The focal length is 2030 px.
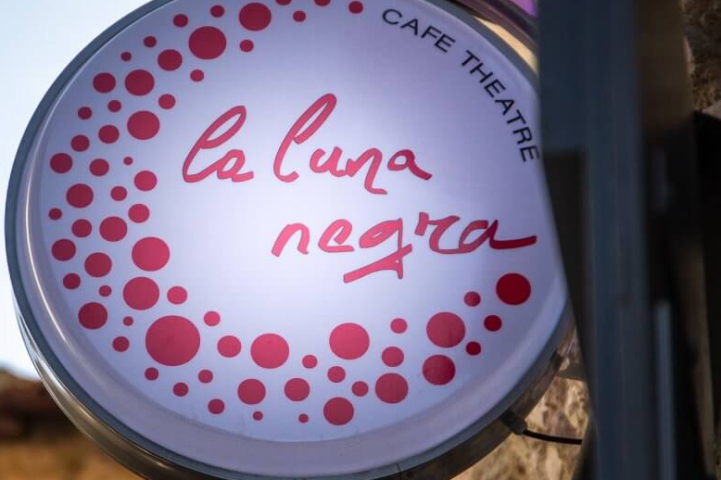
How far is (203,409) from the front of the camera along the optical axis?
258cm

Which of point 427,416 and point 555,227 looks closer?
point 555,227

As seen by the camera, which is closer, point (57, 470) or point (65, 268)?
point (65, 268)

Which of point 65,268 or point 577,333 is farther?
point 65,268

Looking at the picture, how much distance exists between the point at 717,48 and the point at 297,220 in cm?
64

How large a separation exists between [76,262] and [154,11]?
1.45 feet

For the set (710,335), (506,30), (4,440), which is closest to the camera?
(710,335)

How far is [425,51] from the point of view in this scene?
293cm

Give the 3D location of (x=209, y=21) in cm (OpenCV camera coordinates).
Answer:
(-22, -32, 293)

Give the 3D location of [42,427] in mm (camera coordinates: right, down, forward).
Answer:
(-1587, 936, 10051)

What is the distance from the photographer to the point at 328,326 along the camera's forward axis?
8.76ft

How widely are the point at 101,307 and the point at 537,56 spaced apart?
0.94 m

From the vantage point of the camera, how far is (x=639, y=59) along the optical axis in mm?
1861

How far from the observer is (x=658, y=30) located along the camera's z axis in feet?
6.51

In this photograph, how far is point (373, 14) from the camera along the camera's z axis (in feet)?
9.80

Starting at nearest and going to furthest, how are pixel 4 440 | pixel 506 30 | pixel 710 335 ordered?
1. pixel 710 335
2. pixel 506 30
3. pixel 4 440

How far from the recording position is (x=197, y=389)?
2.60 m

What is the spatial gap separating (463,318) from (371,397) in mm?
163

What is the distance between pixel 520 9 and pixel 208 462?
934 millimetres

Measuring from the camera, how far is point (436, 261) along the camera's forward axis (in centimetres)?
272

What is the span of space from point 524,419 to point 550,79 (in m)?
0.83

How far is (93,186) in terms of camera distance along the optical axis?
9.06 ft

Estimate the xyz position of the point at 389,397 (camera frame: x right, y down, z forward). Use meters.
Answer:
(0.04, 0.20, 2.62)
